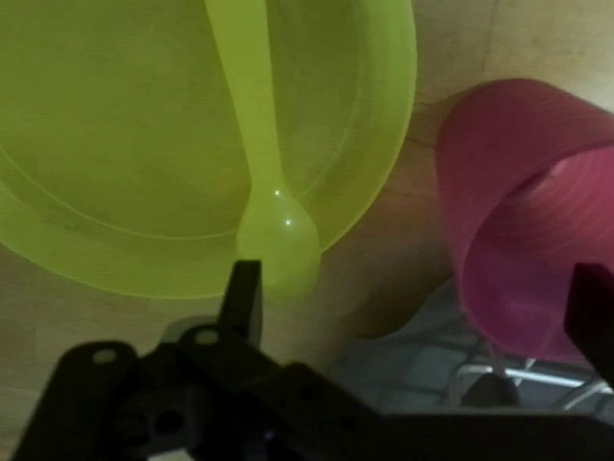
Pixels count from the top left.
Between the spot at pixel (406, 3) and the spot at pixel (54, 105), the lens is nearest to the spot at pixel (406, 3).
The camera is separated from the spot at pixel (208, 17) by 20.3cm.
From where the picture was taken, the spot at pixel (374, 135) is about 21.9cm away.
